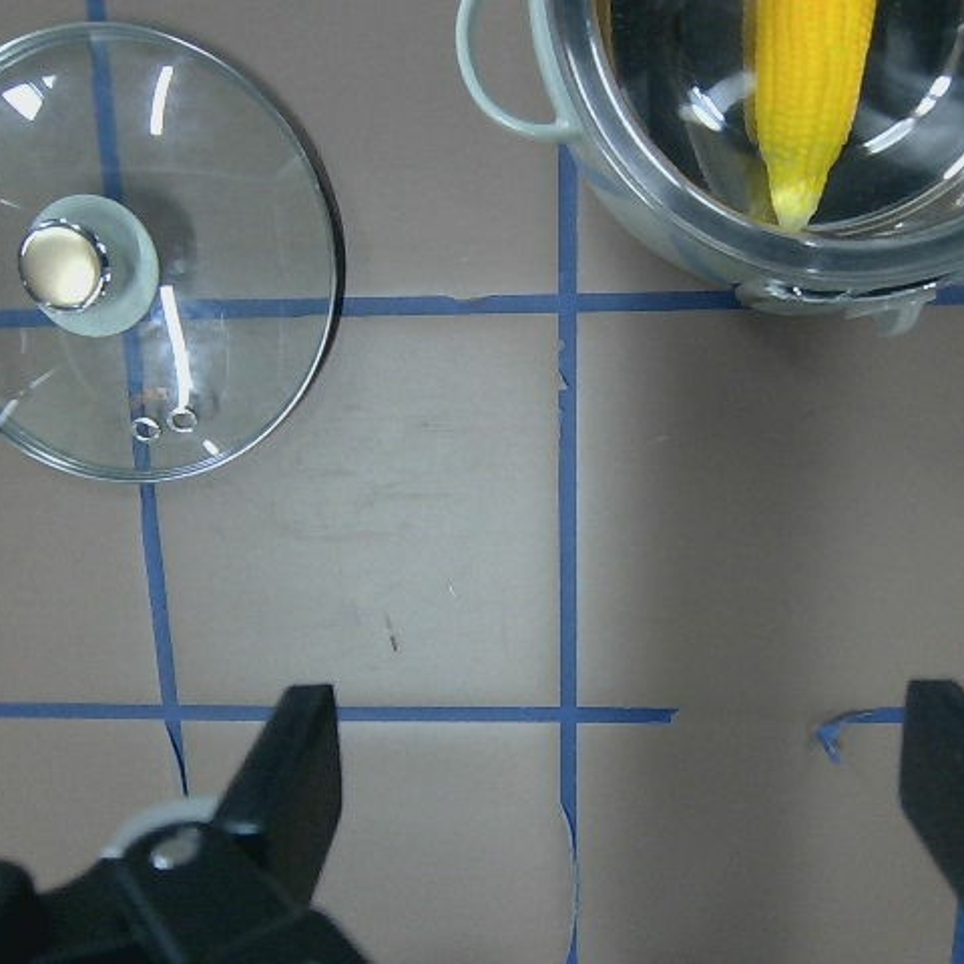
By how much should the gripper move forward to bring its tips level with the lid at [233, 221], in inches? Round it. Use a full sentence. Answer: To be level with the lid at [233, 221], the gripper must still advance 14in.
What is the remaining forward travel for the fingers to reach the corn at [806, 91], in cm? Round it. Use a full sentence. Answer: Measured along the approach axis, the fingertips are short of the corn at [806, 91] by 26cm.
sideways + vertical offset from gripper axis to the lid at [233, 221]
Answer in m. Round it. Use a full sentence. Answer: The in-plane displacement from the gripper axis to the lid at [233, 221] amounts to 0.19m left and 0.10m up.
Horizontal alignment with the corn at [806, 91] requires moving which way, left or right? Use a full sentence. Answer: In this image, the corn at [806, 91] sits on the gripper's right.
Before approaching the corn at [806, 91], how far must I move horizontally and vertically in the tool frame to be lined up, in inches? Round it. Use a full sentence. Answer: To center the corn at [806, 91] on the tool axis, the gripper moves 3in right and 6in up.
